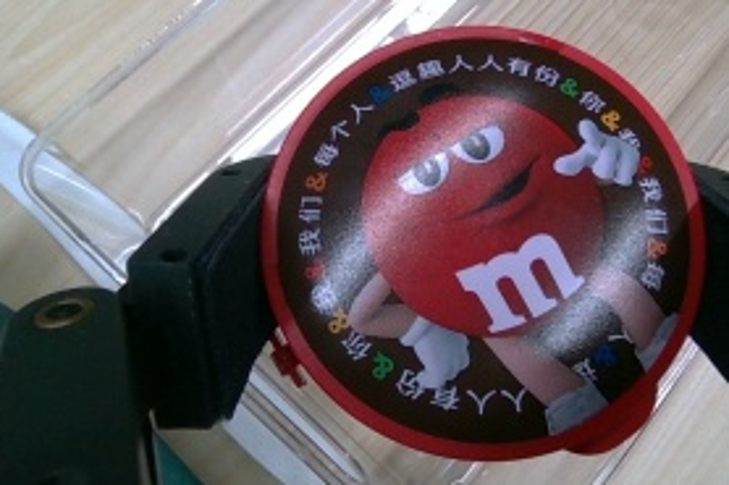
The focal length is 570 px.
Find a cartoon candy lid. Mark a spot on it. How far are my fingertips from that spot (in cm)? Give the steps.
Where the fingertips would meet: pixel (484, 229), depth ≈ 11.2 cm
Cartoon candy lid: pixel (483, 221), depth ≈ 7.8 cm
Forward = object depth - fingertip depth = 7.8 - 11.2 = -3.4 cm
Right of the fingertips ≈ -0.3 cm
Down from the fingertips ≈ -0.3 cm
Straight-line distance = √(forward² + right² + down²) = √((-3.4)² + (-0.3)² + (-0.3)²) = 3.4 cm
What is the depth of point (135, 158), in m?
0.221
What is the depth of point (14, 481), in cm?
4.6
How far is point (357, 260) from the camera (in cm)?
7.8
